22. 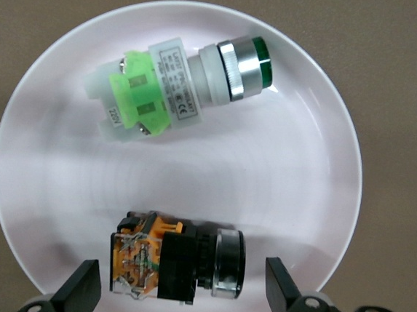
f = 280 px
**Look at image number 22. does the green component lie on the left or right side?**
Left

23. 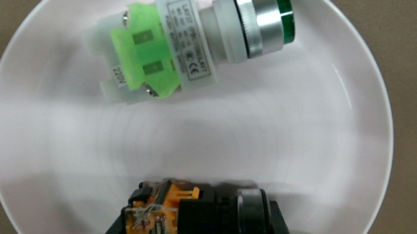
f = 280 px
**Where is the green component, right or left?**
Left

